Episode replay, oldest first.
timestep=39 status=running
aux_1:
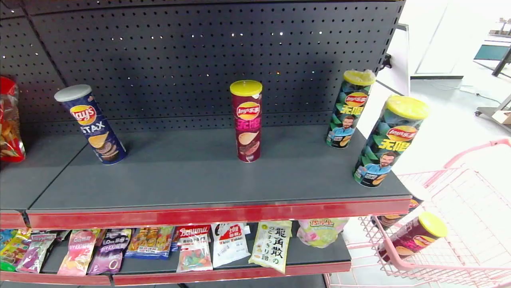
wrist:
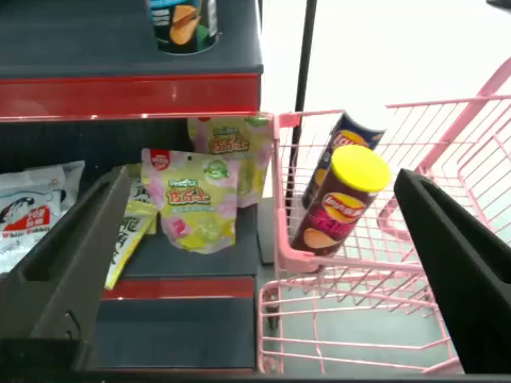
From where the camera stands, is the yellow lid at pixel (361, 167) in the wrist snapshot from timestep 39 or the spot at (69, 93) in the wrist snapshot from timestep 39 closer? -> the spot at (69, 93) in the wrist snapshot from timestep 39
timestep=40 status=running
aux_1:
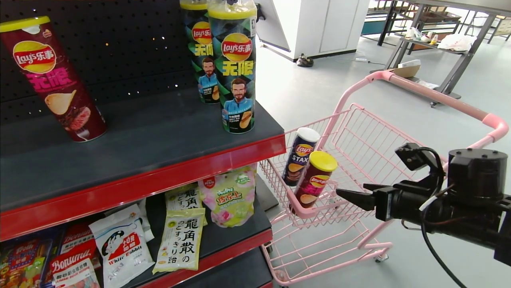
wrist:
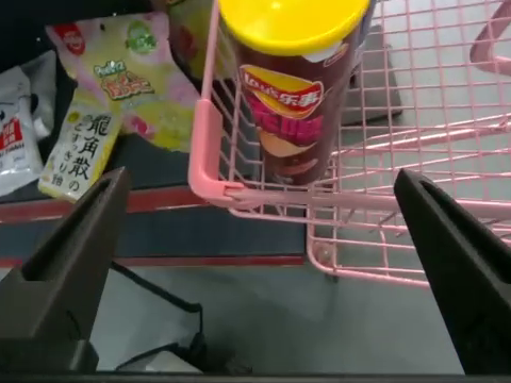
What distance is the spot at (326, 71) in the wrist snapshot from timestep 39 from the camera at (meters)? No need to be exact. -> 2.20 metres
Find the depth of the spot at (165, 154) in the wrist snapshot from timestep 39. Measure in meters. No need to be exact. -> 0.58 metres
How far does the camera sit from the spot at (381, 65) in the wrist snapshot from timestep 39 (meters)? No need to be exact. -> 2.25 metres
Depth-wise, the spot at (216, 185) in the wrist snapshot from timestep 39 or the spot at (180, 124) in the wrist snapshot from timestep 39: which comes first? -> the spot at (216, 185) in the wrist snapshot from timestep 39
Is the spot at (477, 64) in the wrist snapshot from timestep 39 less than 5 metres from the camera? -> yes
